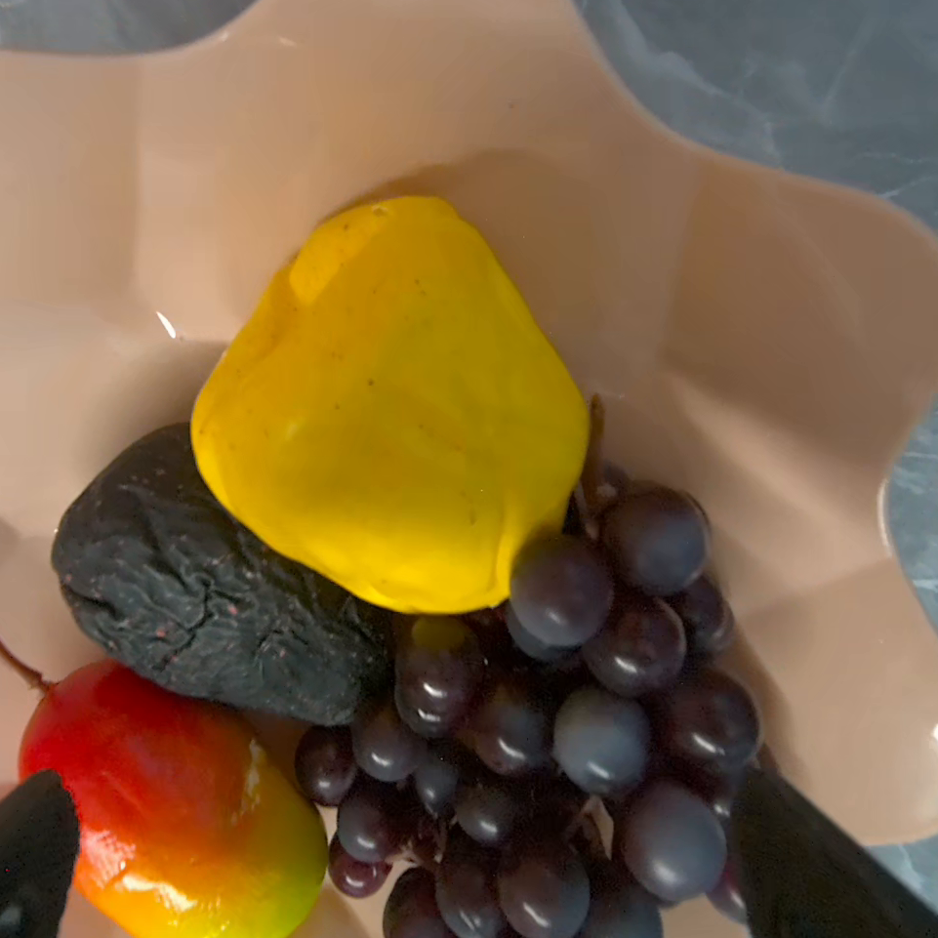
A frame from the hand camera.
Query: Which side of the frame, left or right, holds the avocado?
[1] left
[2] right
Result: [1] left
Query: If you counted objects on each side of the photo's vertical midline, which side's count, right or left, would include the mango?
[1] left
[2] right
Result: [1] left
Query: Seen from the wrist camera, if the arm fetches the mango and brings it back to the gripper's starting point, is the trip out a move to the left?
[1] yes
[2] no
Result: [1] yes
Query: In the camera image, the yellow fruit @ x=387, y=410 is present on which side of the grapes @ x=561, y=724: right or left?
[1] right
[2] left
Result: [2] left
